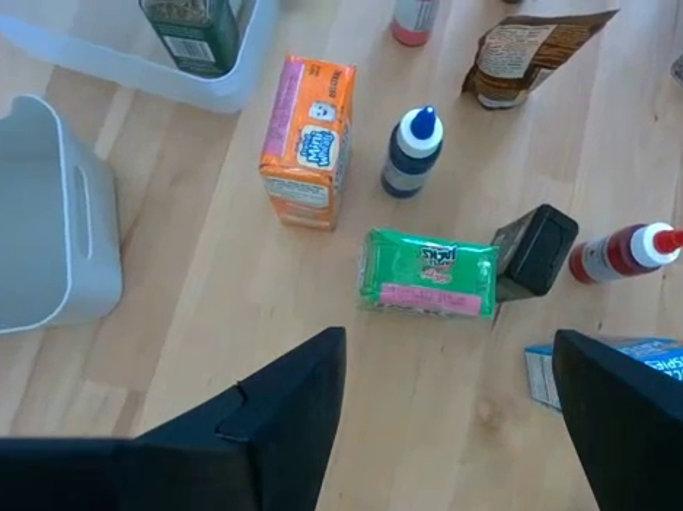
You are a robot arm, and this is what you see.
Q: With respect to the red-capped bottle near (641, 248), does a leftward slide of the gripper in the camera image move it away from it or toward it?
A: away from it
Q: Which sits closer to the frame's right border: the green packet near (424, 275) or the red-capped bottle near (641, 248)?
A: the red-capped bottle
